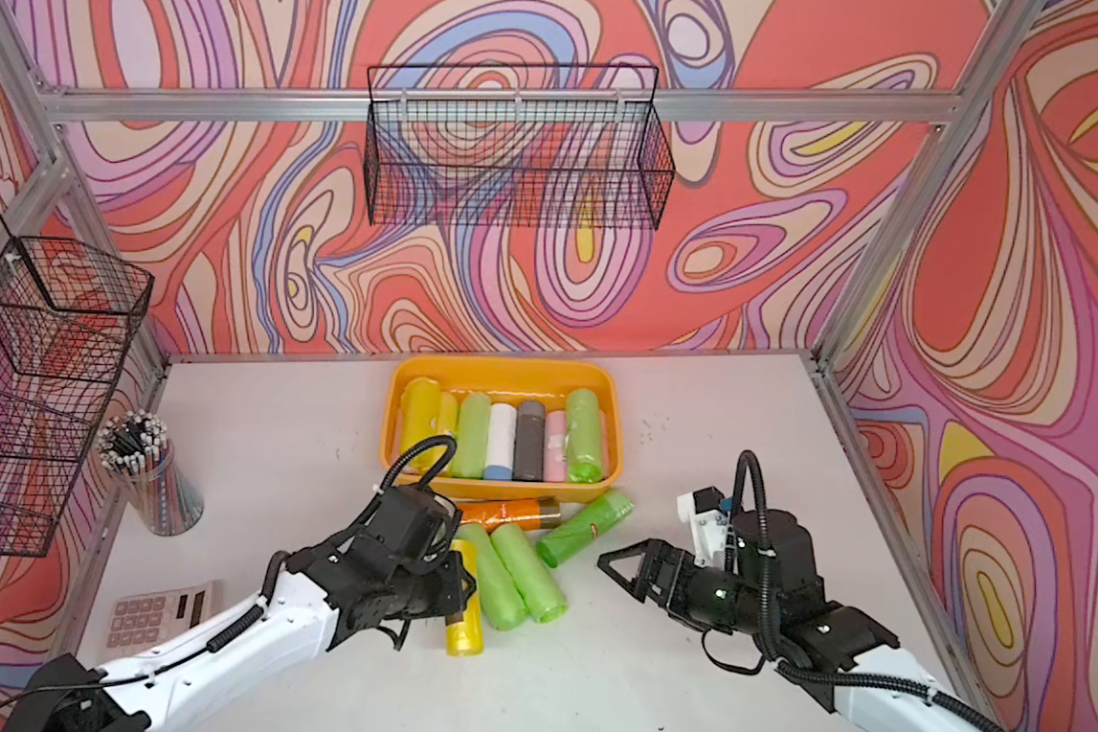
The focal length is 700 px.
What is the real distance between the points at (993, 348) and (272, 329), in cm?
104.7
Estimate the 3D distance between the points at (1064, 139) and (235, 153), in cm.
99.8
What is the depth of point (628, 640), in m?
0.902
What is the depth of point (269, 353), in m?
1.258
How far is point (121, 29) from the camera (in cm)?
85.0
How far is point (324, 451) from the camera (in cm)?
110.7
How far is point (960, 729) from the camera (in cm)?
49.9
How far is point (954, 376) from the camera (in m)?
0.946
